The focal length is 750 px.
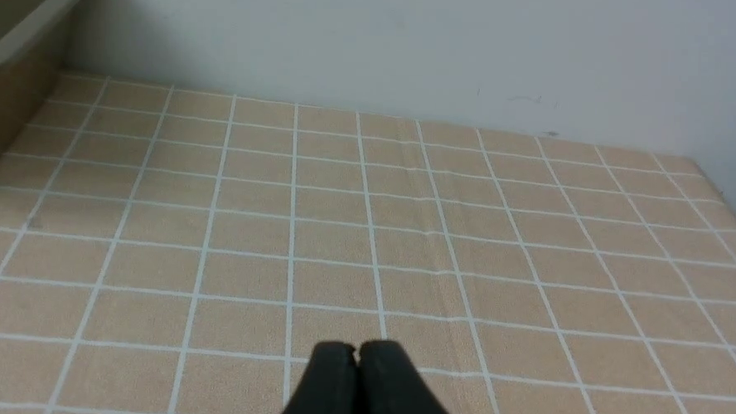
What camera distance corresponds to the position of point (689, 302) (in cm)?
45.5

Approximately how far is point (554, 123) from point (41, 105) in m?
0.393

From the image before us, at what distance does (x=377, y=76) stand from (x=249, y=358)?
30.6cm

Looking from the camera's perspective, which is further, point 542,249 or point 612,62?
point 612,62

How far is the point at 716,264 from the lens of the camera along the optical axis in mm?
500

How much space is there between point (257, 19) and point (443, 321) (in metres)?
0.292

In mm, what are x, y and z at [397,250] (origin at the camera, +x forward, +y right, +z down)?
(448, 17, 26)

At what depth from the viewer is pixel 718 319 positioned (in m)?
0.447

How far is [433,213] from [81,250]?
218 mm

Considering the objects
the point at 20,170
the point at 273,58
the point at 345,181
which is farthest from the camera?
the point at 273,58

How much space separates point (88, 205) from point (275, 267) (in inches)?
4.65

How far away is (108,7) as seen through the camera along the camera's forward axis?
0.560 m

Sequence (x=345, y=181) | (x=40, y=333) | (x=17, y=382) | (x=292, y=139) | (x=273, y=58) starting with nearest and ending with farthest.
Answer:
(x=17, y=382), (x=40, y=333), (x=345, y=181), (x=292, y=139), (x=273, y=58)

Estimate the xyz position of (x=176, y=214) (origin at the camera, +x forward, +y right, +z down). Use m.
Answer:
(0.438, -0.113, 0.004)

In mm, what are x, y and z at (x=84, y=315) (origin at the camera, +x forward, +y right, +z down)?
(354, -135, 52)

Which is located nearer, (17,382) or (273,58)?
(17,382)

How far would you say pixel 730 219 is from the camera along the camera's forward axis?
55.8cm

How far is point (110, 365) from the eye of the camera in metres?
0.331

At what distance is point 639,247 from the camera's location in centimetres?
49.9

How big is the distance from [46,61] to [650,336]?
1.342 ft

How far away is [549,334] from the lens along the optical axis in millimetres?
405

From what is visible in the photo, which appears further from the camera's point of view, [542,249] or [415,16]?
[415,16]

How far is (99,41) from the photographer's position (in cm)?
57.3
